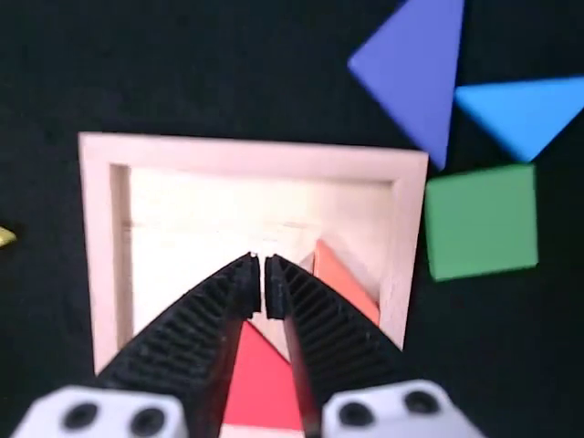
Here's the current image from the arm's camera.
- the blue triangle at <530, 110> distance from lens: 139 mm
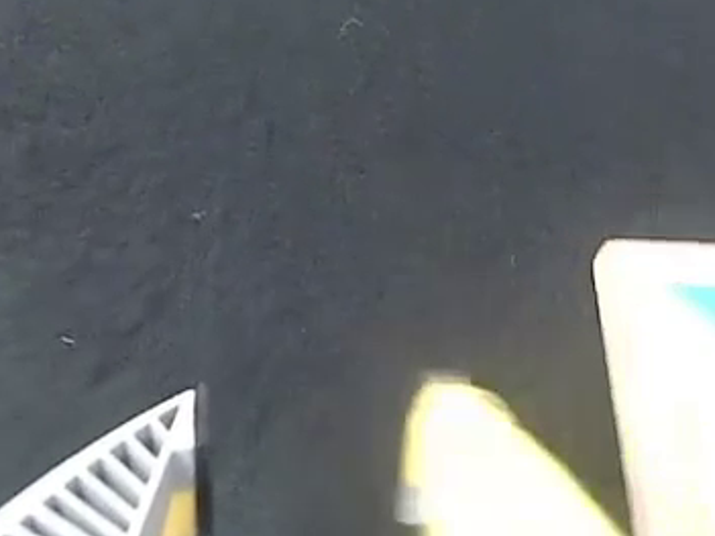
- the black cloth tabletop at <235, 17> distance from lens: 257 mm
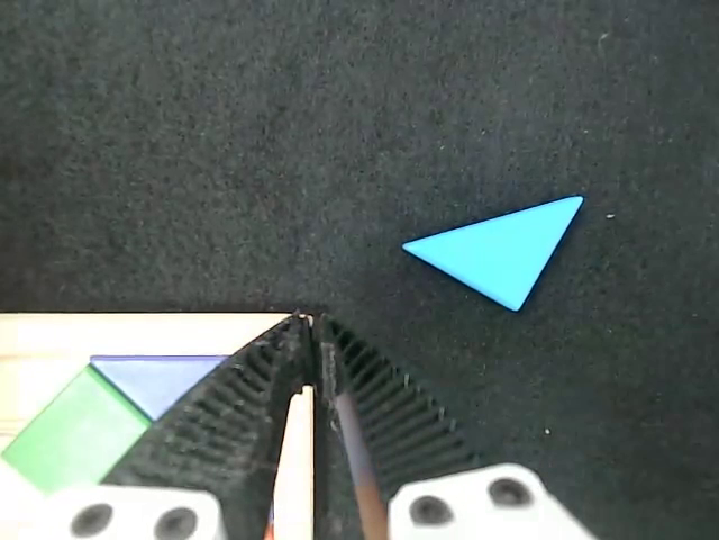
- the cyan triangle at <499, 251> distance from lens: 137 mm
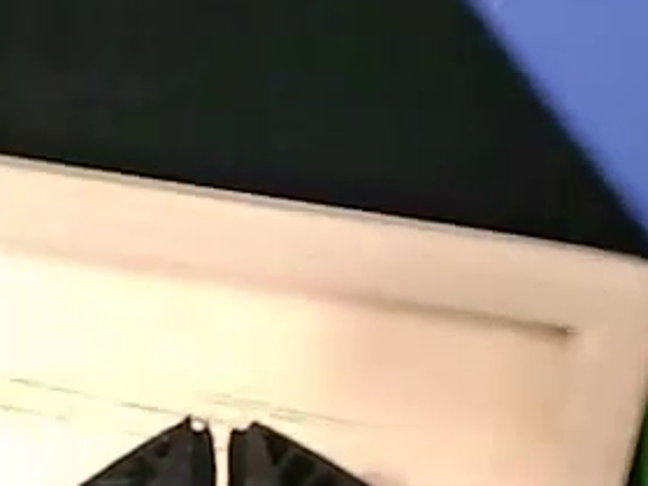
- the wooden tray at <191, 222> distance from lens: 140 mm
